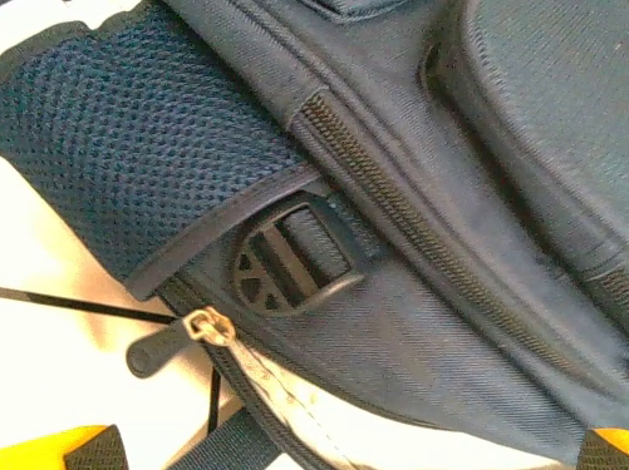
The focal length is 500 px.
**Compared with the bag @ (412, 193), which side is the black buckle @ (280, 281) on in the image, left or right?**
left

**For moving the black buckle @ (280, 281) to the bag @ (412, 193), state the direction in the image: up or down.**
up

